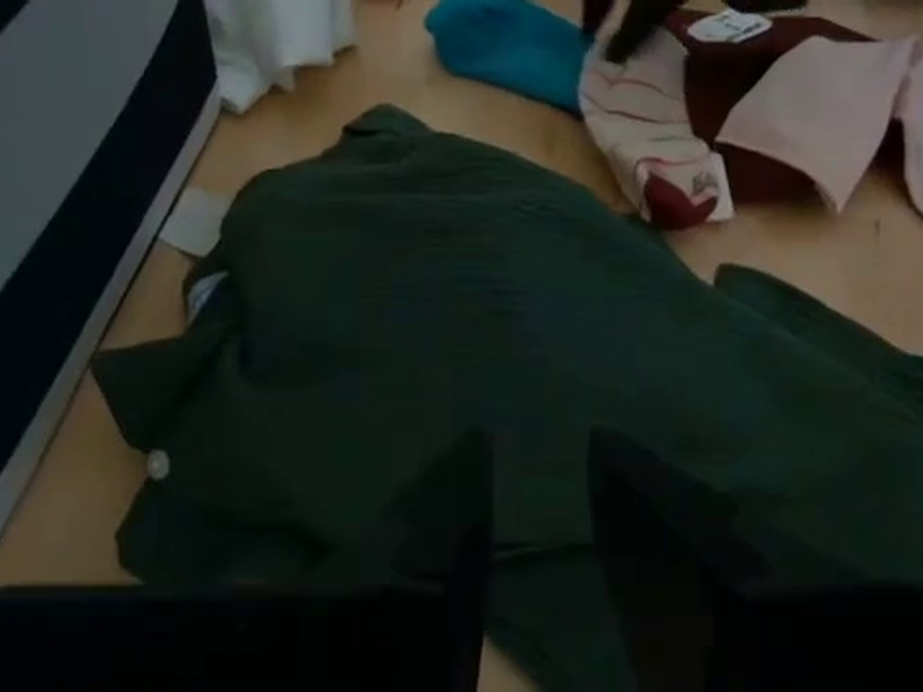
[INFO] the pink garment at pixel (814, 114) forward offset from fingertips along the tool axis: 27.6 centimeters
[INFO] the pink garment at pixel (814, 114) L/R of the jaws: right
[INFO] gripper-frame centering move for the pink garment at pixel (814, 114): 17.2 centimeters right, then 6.3 centimeters up
